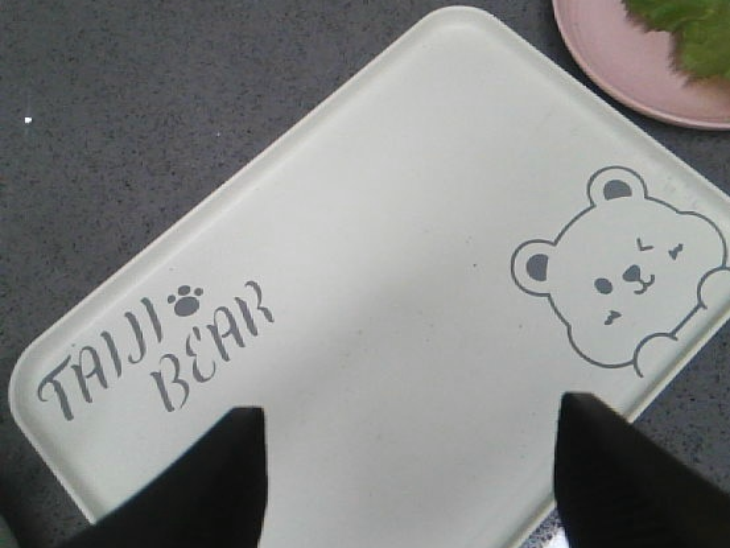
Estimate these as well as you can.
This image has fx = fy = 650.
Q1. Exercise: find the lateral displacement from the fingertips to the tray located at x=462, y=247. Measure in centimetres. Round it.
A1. 4 cm to the right

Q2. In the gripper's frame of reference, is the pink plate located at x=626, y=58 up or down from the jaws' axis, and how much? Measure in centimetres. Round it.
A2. 5 cm up

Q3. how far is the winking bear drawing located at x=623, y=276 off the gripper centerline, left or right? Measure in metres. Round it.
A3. 0.13 m to the right

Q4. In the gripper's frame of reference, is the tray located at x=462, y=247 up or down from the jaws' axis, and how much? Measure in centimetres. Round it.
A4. 6 cm down

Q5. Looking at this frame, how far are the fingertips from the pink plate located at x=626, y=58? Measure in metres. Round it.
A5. About 0.38 m

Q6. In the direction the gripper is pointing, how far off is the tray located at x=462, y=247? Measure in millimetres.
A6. About 269 mm

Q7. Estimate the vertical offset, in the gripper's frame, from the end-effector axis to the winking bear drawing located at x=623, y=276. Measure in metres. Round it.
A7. 0.07 m down

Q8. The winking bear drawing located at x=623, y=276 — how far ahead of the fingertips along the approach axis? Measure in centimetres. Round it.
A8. About 25 cm

